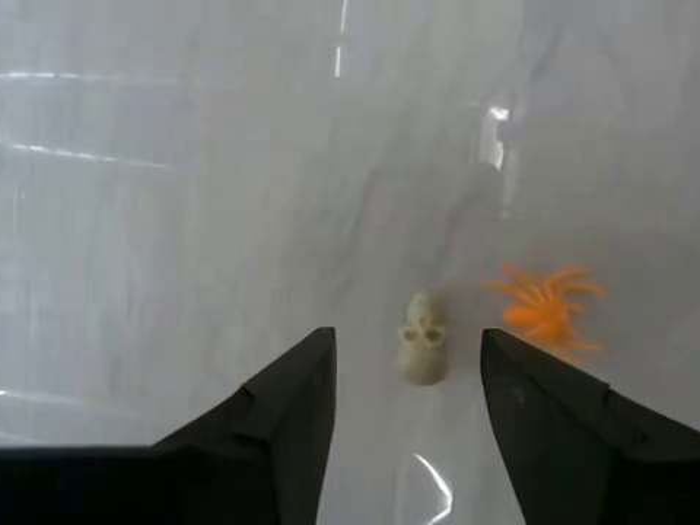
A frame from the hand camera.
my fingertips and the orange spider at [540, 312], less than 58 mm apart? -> yes
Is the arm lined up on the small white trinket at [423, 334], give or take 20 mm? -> yes
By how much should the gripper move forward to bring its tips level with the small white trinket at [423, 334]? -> 2.1 cm
